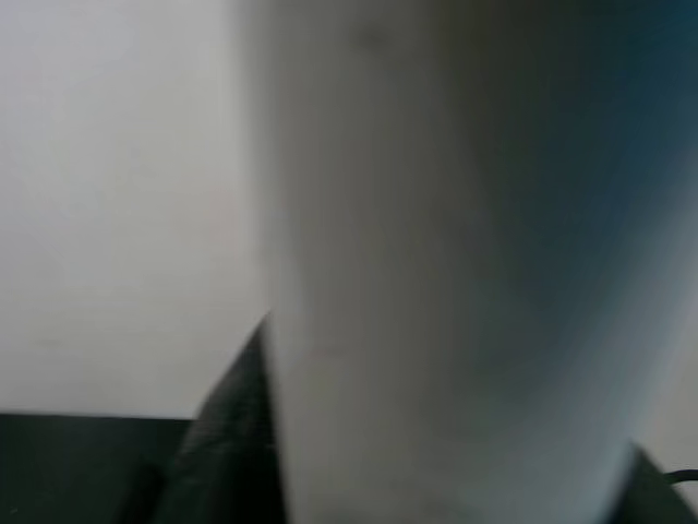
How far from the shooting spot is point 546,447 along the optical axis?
9.2cm

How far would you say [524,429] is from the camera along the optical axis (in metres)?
0.097

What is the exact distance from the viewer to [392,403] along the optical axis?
0.111 meters

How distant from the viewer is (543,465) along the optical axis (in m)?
0.091

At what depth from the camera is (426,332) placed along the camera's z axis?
128 millimetres

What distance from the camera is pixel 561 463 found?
0.293 ft

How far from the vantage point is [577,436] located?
0.090 metres

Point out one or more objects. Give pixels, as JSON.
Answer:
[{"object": "leg", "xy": [437, 274]}]
